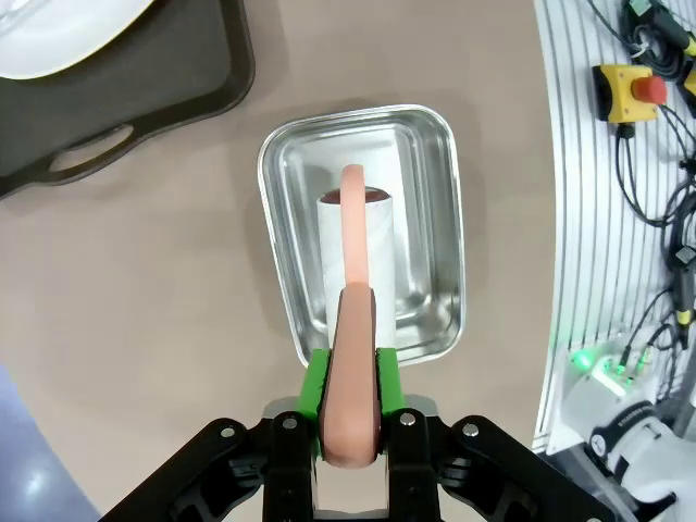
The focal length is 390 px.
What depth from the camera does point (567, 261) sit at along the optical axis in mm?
518

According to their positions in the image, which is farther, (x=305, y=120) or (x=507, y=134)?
(x=507, y=134)

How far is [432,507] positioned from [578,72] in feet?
1.833

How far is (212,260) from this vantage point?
0.306 metres

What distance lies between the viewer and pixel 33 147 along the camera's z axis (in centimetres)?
24.8

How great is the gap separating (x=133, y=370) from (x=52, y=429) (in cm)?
16.9

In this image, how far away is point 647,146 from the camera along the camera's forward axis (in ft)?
1.529

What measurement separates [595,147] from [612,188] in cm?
7.2

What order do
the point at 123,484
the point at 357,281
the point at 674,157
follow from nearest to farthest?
1. the point at 357,281
2. the point at 123,484
3. the point at 674,157

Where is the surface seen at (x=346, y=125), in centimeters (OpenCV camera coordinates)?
(-0.1, -10.3, 27.6)

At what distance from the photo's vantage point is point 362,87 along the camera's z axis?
0.276 meters

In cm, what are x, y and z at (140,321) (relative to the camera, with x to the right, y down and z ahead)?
(-18.2, 4.8, 31.5)

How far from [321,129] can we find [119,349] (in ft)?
0.875

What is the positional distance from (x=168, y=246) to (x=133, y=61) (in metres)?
0.152

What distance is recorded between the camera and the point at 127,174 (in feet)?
0.902

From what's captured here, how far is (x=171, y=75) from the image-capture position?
0.250 metres

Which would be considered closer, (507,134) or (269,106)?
(269,106)

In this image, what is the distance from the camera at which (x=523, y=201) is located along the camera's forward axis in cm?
32.0

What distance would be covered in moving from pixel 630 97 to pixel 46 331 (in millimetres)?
726

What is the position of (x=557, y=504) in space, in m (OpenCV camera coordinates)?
(0.047, 0.053, 0.069)

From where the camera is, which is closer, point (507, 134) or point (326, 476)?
point (507, 134)

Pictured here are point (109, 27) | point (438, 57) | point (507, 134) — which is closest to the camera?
point (109, 27)

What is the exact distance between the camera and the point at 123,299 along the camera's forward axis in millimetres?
307
